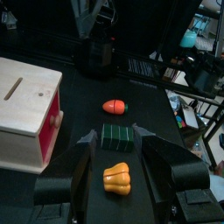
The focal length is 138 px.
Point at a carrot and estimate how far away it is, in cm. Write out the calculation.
Location: (115, 107)
Edge pixels: (102, 107), (127, 107)
Size in pixels = 127 - 102 = 25 px
Physical size ≈ 7.8 cm
Depth = focal length * physical size / size in pixels = 138 * 7.8 / 25 = 43.1 cm
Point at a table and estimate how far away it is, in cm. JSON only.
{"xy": [79, 87], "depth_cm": 47.2}
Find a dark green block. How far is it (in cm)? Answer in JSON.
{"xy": [116, 136], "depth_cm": 33.9}
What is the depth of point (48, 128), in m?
0.290
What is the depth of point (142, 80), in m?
0.576
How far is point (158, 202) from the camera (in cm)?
10.1
